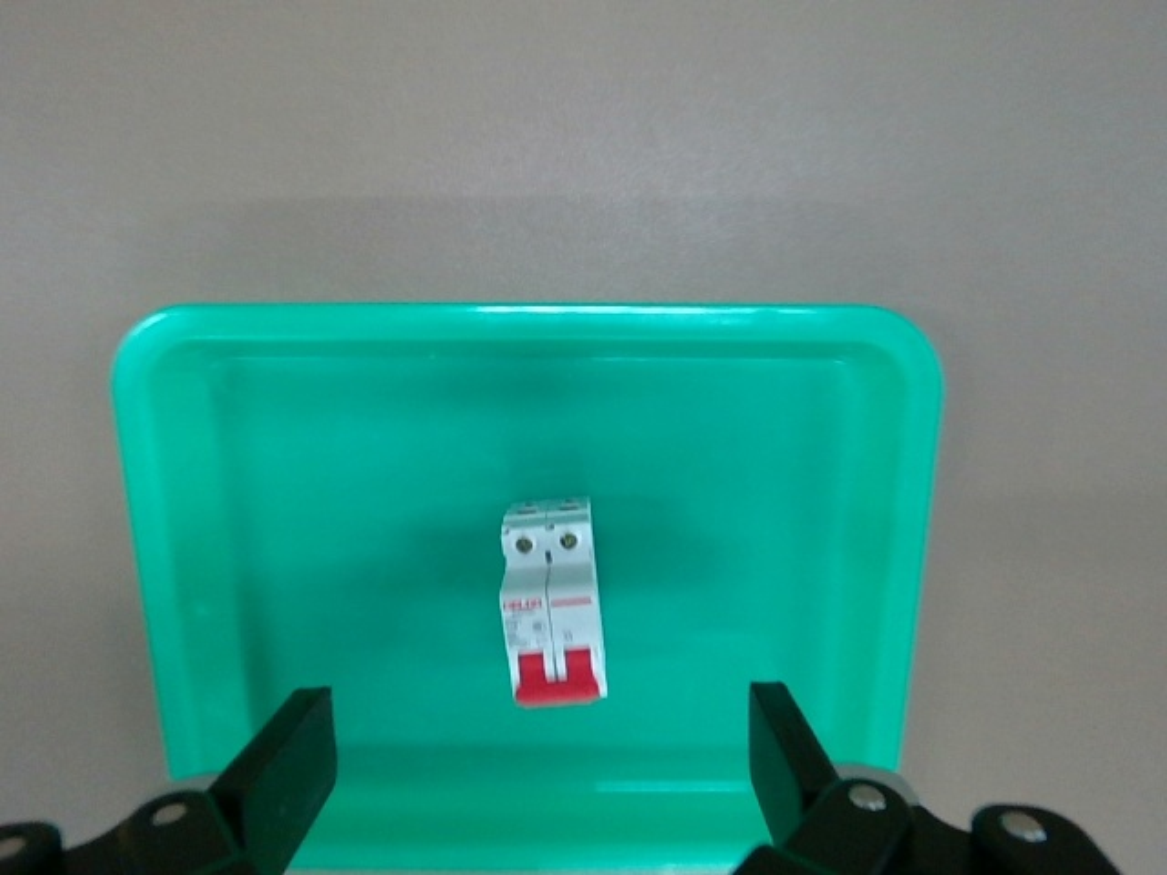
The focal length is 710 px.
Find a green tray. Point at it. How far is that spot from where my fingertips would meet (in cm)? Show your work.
Where the fingertips would meet: at (541, 697), depth ~ 16.4 cm
Green tray: at (325, 456), depth ~ 31.7 cm
Ahead = object depth - fingertip depth = 31.7 - 16.4 = 15.3 cm
Right of the fingertips ~ -10.7 cm
Down from the fingertips ~ -5.2 cm
Total distance = sqrt(ahead**2 + right**2 + down**2) = sqrt(15.3**2 + (-10.7)**2 + (-5.2)**2) = 19.4 cm
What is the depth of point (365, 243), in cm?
29.6
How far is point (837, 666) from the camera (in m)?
0.336
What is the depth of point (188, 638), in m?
0.309
